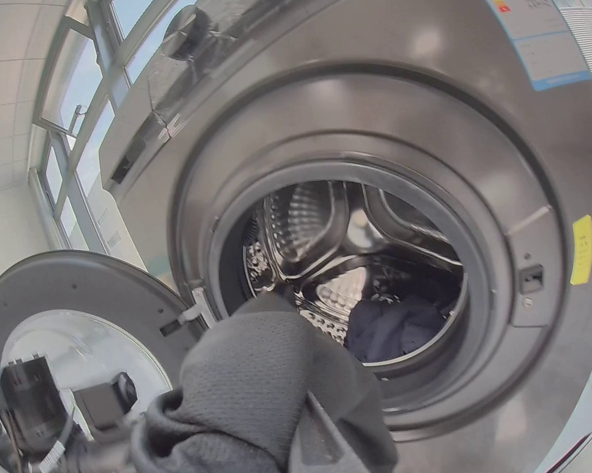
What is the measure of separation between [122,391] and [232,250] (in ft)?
0.663

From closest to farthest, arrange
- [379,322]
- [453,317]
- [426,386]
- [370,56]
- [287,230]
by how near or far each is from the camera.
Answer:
[370,56], [426,386], [453,317], [379,322], [287,230]

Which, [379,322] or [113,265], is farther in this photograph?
[379,322]

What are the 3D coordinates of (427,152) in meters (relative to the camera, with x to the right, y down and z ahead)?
(0.096, -0.062, 0.155)

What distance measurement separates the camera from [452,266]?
1.417ft

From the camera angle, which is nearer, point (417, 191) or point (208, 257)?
point (417, 191)

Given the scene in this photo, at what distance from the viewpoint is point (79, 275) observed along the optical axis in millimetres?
223

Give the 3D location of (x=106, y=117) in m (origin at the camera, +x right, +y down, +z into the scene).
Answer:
(-1.461, -0.985, 1.352)

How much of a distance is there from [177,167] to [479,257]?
30.6 centimetres

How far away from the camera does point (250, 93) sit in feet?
0.597

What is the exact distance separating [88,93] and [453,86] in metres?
2.509

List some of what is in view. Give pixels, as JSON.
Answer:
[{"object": "cloth", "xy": [251, 394]}]

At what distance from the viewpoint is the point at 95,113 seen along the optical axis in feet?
4.498

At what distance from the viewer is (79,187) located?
185.3 centimetres

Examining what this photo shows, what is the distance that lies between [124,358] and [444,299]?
60.4 cm

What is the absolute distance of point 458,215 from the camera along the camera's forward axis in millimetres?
155

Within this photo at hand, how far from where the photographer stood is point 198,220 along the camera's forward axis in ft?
0.875

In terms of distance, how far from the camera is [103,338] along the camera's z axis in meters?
0.227
